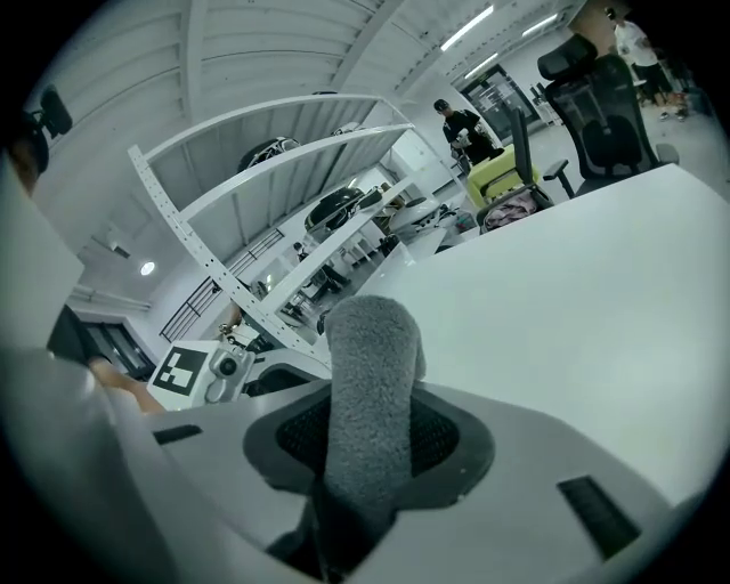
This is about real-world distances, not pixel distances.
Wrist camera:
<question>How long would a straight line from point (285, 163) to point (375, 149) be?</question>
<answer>1099 millimetres</answer>
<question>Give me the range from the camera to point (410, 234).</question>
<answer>1256 millimetres</answer>
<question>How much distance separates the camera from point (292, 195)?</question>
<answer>971 millimetres</answer>
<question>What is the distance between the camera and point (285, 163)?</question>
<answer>582 millimetres</answer>
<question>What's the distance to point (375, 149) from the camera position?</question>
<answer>1280 millimetres</answer>
